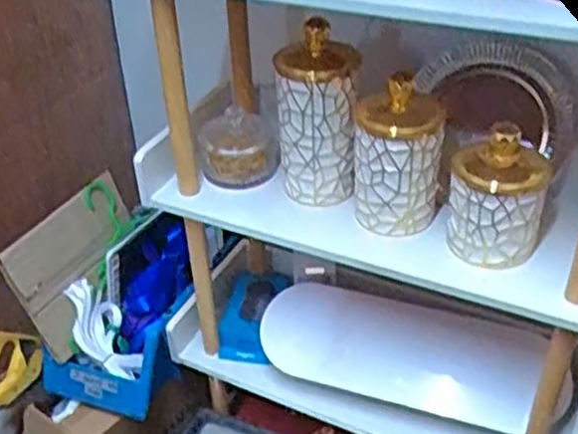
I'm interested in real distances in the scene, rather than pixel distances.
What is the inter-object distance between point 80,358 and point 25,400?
11.6 cm

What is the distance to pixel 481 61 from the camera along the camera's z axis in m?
1.030

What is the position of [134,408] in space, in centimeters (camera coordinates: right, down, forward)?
(-25.2, 31.3, 120.9)

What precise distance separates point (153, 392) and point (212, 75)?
1.726ft

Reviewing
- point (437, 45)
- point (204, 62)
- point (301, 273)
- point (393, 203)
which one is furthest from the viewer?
point (301, 273)

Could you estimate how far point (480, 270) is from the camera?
34.77 inches

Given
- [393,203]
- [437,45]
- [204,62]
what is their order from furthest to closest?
[204,62], [437,45], [393,203]

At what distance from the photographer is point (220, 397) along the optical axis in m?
1.258

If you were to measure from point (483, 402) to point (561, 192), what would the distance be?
418mm

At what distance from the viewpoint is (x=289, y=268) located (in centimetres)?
127.5

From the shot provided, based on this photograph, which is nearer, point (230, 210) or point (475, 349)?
point (230, 210)

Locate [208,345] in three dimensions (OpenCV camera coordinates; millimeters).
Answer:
(-133, 212, 1221)

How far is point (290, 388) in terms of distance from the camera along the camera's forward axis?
1191 mm

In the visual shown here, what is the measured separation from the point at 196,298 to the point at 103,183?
0.340m

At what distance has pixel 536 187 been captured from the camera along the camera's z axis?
82.4 centimetres

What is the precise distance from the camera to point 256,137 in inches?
42.54

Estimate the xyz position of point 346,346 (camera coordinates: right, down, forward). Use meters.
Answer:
(0.090, 0.203, 1.163)

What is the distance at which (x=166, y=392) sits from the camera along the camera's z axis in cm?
123.8

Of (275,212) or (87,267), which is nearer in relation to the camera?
(275,212)

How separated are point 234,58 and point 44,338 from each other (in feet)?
1.812

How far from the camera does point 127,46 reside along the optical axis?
175.5cm

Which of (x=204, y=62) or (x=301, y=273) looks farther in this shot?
(x=301, y=273)

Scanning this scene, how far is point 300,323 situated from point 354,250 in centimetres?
26.4
